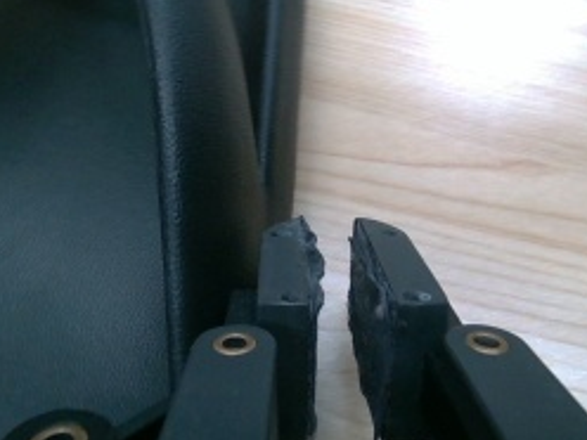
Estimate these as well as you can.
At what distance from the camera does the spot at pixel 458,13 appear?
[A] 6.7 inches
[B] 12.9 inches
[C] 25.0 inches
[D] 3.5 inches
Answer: A
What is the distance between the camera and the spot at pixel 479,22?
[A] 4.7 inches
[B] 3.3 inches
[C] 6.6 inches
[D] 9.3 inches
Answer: C
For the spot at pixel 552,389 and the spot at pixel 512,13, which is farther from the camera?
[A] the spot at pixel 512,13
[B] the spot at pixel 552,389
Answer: A
